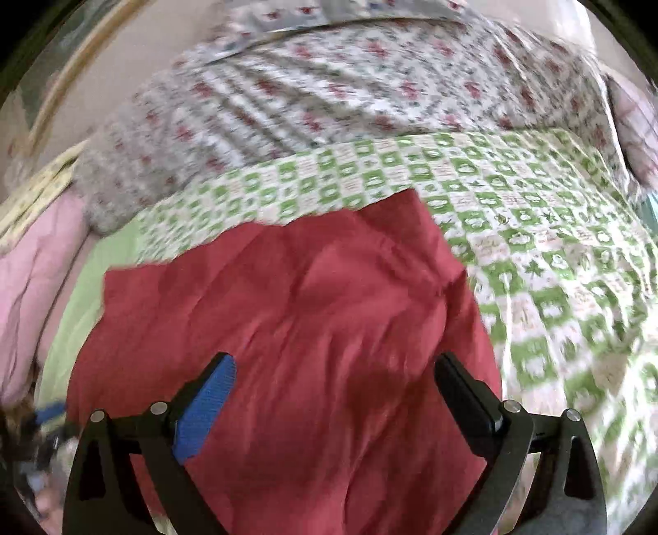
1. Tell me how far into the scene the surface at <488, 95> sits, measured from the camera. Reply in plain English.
The surface at <488, 95> is at a depth of 36.1 cm.
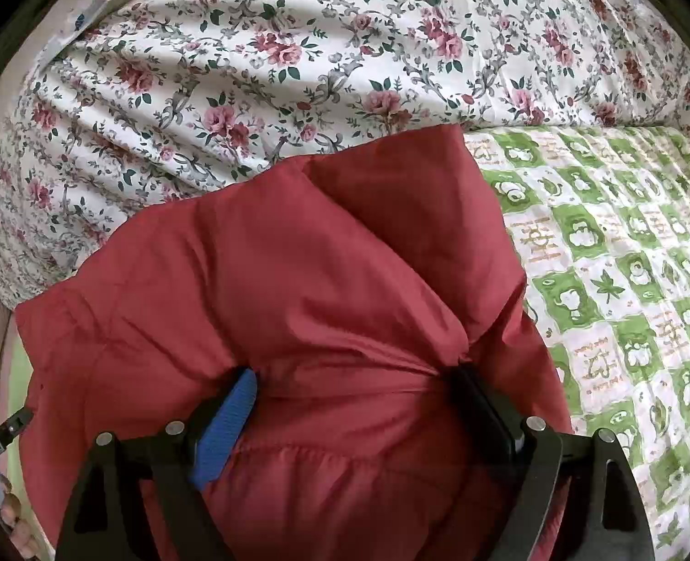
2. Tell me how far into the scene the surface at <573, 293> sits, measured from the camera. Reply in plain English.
The surface at <573, 293> is at a depth of 13.9 cm.
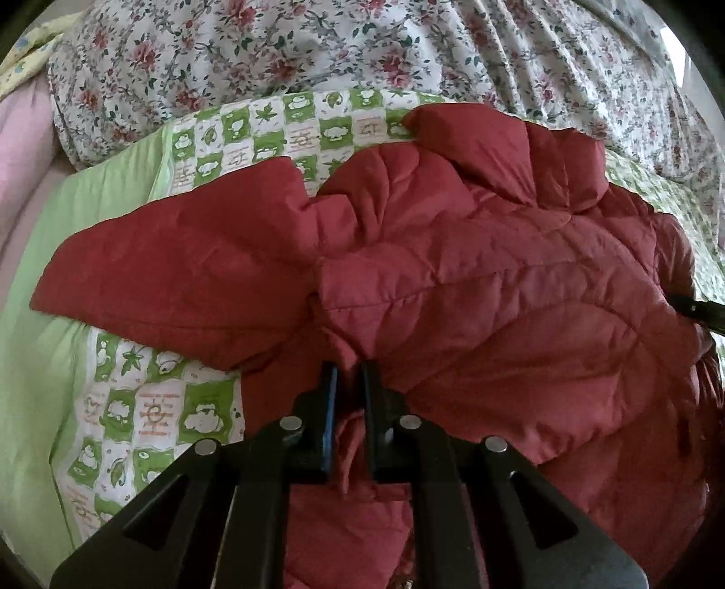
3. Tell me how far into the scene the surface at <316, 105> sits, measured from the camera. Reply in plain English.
The surface at <316, 105> is at a depth of 27.6 cm.
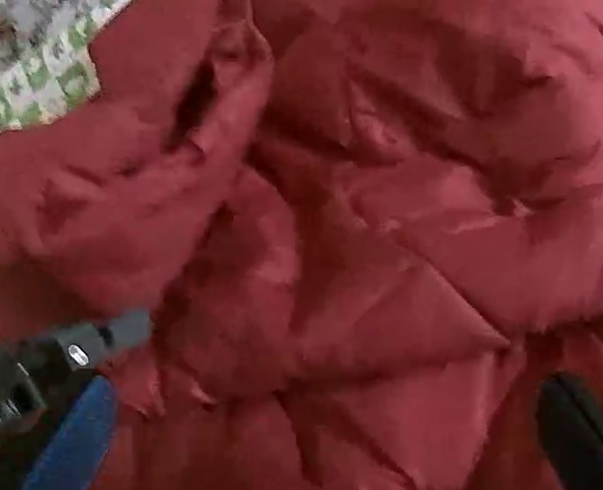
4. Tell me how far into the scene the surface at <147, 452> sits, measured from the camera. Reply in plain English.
The surface at <147, 452> is at a depth of 24.1 cm.
